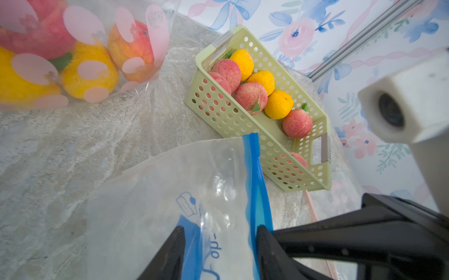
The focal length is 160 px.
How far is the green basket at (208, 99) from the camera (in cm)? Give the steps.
True span ≈ 29.5 cm
Edges: (202, 51), (330, 187)
Span in pixels = √((330 - 202)² + (187 - 51)²) = 187 px
Distance = focal length · true span / span in pixels = 160 · 29.5 / 187 = 25.2 cm
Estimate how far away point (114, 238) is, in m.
0.162
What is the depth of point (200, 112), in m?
0.274
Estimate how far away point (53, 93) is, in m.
0.147
